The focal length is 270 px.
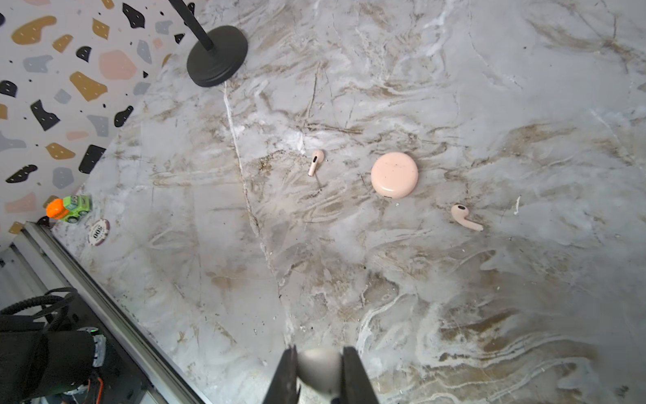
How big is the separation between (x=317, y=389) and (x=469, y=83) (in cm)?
35.2

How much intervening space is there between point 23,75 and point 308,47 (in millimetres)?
456

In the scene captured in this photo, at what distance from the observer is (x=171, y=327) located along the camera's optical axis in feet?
1.087

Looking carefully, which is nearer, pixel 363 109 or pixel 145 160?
pixel 363 109

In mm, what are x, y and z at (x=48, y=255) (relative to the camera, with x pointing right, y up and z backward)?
(-453, -83, -445)

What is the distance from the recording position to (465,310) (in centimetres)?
24.8

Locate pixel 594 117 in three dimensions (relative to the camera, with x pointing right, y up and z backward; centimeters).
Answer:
(26.5, 7.8, -27.3)

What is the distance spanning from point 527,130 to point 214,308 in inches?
15.34

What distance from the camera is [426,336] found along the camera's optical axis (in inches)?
9.84

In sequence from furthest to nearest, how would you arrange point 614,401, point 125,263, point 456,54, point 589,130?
point 125,263, point 456,54, point 589,130, point 614,401

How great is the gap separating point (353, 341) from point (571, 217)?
226 millimetres

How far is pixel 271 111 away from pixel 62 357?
0.366m

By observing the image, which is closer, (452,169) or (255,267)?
(452,169)

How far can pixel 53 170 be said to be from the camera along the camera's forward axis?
19.69 inches

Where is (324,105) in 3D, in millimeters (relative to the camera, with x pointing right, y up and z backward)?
(2, 124, -378)

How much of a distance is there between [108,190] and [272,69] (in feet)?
1.091

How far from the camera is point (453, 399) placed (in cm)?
22.9

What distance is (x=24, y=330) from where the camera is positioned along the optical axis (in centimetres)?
26.0

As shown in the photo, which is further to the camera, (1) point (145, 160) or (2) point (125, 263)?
(1) point (145, 160)

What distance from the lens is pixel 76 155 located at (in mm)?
521

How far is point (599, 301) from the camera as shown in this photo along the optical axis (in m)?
0.223

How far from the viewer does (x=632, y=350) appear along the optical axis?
8.20 inches

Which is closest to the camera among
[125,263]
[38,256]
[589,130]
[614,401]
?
[614,401]
